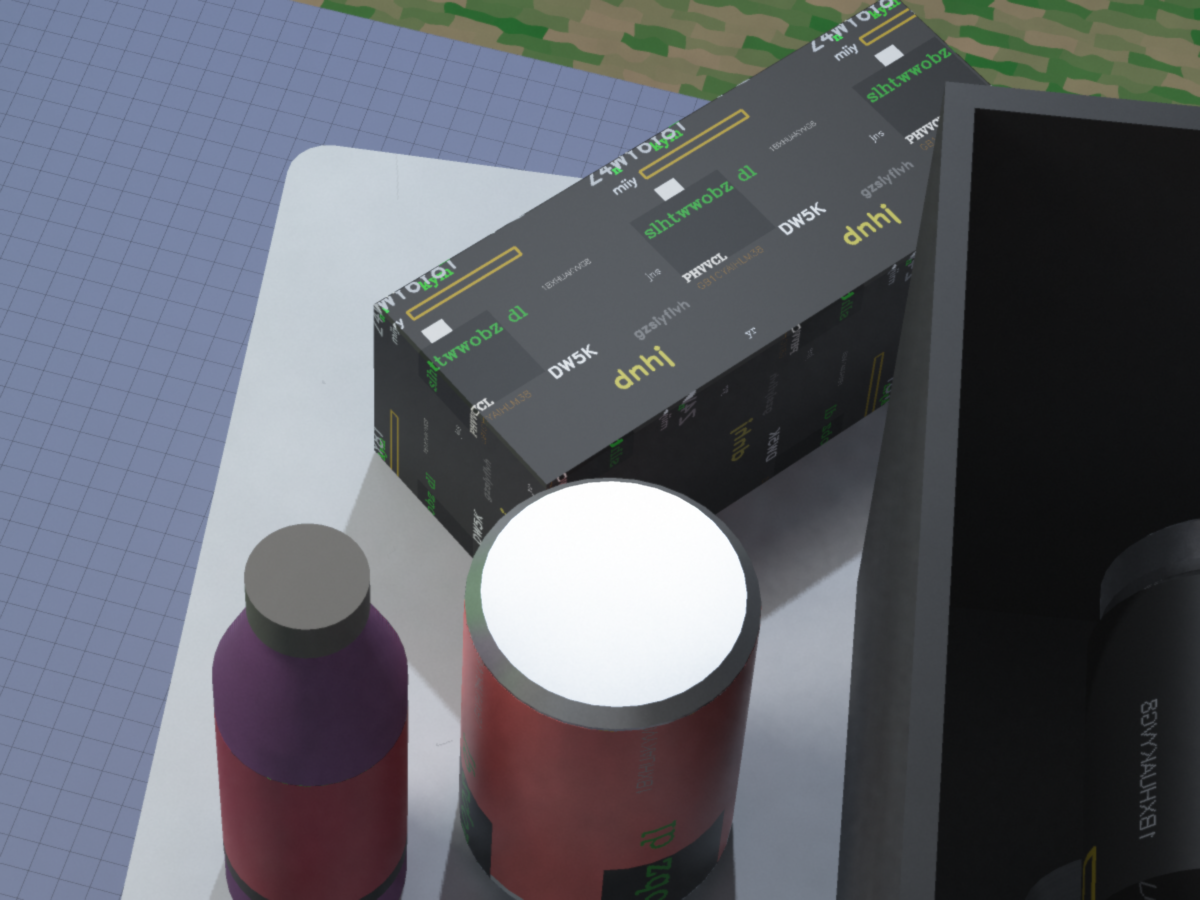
(1) Find the depth of the can at <605, 692>. (in cm) Return JSON.
Solution: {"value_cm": 98.3}
(2) Could you estimate how far the bottle at <311, 727> is from the camera, in cm? Return JSON.
Solution: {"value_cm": 97.6}
(3) Could you estimate how far the box at <679, 294> is from the camera, in cm? Return JSON.
Solution: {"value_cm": 110.0}
(4) How far does point <927, 126> lie from the point of view of this shot, in cm? Return JSON.
Solution: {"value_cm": 113.8}
(5) Estimate depth: point <403, 477>. (in cm) Return JSON.
Solution: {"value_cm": 114.5}
(6) Quick one: depth of point <354, 855>, in cm? Return JSON.
Solution: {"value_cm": 102.7}
(7) Compute the depth of point <894, 79> in camera coordinates. (in cm) Return JSON.
Solution: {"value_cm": 114.7}
